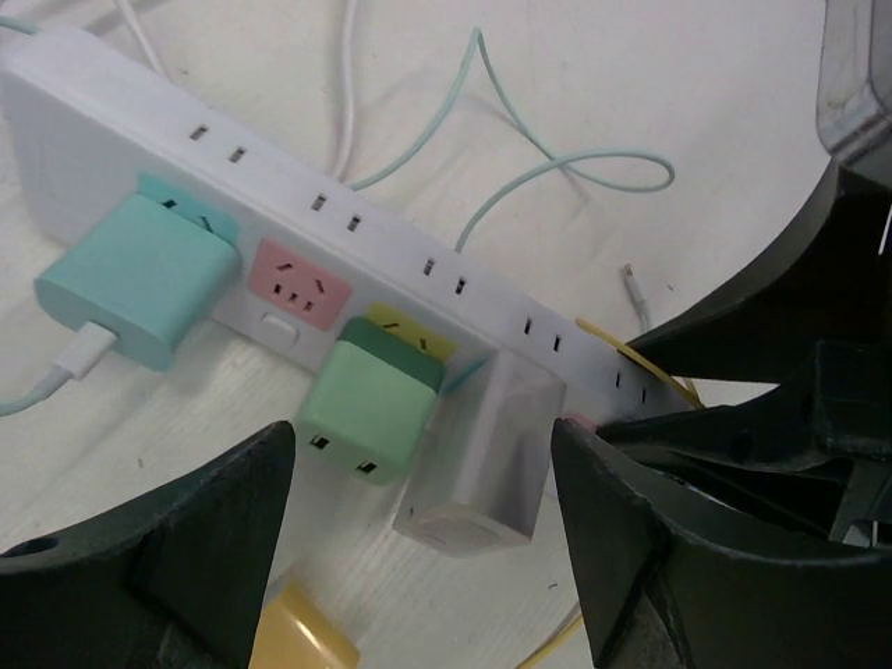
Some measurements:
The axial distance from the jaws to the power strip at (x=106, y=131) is 7.2 centimeters.
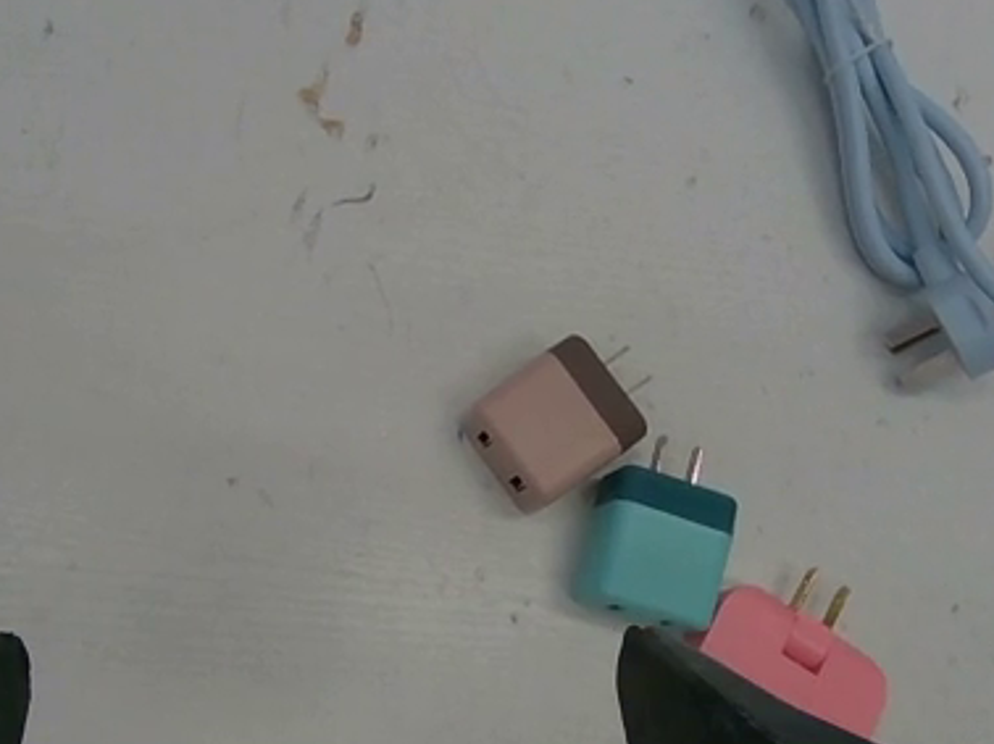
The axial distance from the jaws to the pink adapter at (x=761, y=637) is 9.9 centimeters.
